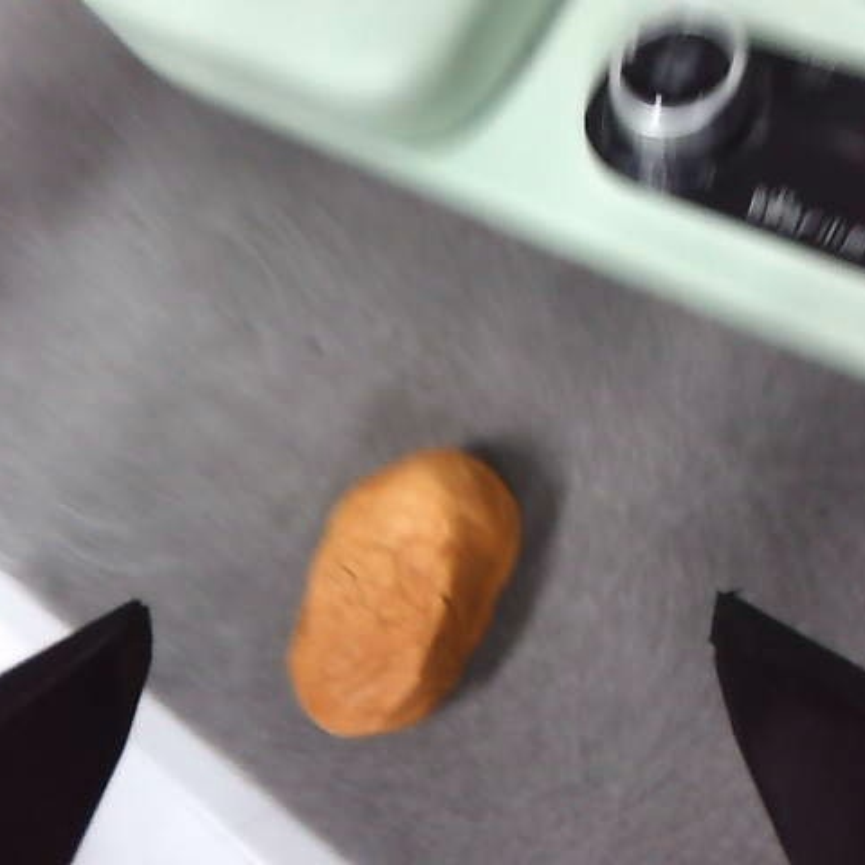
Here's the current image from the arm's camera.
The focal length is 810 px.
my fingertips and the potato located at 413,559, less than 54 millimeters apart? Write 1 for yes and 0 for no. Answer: 0
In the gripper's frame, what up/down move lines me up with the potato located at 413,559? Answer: 46 millimeters down
